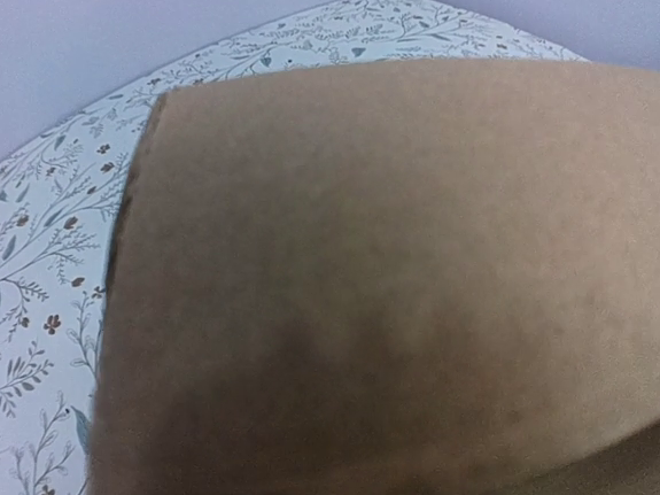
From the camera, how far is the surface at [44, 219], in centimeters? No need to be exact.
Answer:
31 centimeters
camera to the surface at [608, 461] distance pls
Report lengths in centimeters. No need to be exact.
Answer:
16 centimeters
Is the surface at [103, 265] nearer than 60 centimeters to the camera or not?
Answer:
yes
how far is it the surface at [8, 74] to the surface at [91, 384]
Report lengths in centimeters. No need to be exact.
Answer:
41 centimeters
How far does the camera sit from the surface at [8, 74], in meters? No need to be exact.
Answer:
0.34 meters
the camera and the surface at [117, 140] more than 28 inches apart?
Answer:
no
